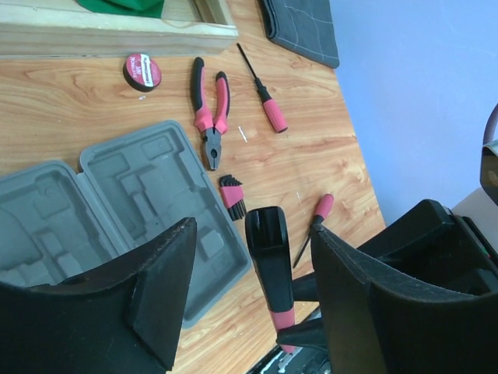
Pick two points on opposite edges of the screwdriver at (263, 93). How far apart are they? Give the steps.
Physical size ≈ 16.0 cm
Edge pixels: (239, 44), (282, 131)
Size in the image = √((282 - 239)² + (131 - 44)²) = 97 px
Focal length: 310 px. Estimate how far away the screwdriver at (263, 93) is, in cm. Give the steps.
Depth = focal length · physical size / size in the image = 310 · 16.0 / 97 = 51.1 cm
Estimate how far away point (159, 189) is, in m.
0.323
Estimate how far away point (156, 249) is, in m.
0.101
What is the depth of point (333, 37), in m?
0.713
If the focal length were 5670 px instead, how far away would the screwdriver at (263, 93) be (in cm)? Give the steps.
Depth = focal length · physical size / size in the image = 5670 · 16.0 / 97 = 935.3 cm
